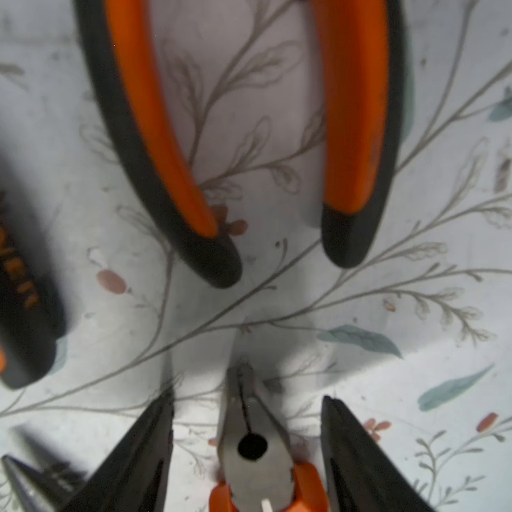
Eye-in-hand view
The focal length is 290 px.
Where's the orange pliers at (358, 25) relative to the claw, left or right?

It's right for the orange pliers at (358, 25).

